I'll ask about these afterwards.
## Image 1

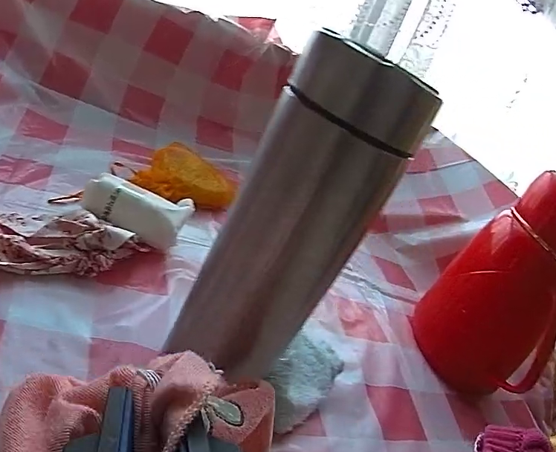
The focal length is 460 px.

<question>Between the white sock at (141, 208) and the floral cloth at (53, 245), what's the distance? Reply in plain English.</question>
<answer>Somewhere around 0.082 m.</answer>
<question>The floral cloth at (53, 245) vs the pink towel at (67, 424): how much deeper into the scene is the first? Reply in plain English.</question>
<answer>Something like 0.204 m.</answer>
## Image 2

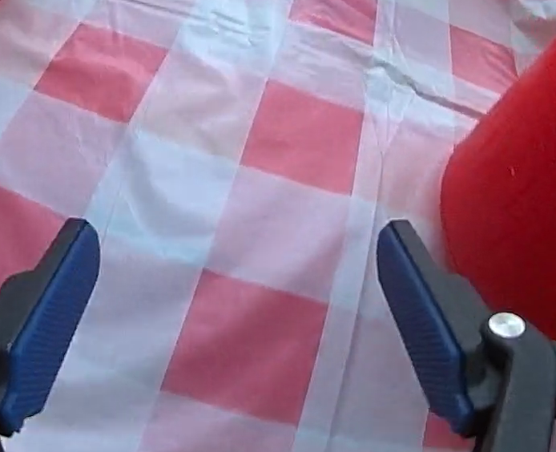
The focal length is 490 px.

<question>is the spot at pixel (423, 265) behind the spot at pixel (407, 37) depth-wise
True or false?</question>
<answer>false</answer>
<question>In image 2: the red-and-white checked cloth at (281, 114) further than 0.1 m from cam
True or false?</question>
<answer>true</answer>
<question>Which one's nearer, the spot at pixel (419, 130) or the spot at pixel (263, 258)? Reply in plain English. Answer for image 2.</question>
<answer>The spot at pixel (263, 258).</answer>
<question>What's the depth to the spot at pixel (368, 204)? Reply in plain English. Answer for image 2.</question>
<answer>The spot at pixel (368, 204) sits about 0.235 m away.</answer>
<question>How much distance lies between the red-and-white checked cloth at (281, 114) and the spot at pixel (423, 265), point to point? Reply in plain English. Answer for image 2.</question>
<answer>Roughly 0.159 m.</answer>
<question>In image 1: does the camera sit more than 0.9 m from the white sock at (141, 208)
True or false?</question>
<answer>false</answer>
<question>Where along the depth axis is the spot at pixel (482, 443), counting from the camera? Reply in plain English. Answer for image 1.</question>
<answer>It's about 0.283 m away.</answer>
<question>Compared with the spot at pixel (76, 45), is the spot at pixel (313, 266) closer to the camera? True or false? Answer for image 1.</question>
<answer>true</answer>
